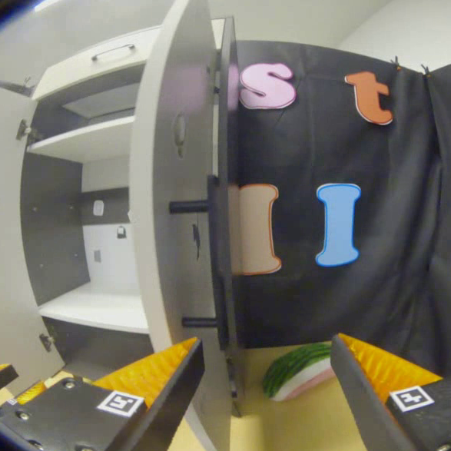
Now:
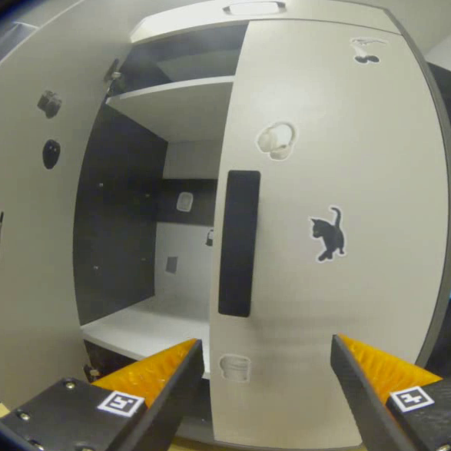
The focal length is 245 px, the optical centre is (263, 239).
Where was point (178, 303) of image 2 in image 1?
[108, 284]
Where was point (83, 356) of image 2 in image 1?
[41, 327]
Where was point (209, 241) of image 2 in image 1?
[120, 235]
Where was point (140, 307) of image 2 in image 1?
[80, 290]
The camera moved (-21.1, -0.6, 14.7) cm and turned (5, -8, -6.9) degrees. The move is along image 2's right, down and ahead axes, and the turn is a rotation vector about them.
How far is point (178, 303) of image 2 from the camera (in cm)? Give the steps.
Match in image 1: (108, 284)
Lens distortion: too large to triangulate
Depth by eye ≈ 49.6 cm
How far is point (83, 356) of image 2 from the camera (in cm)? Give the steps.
Match in image 1: (41, 327)
Lens distortion: too large to triangulate
Depth by eye ≈ 26.2 cm
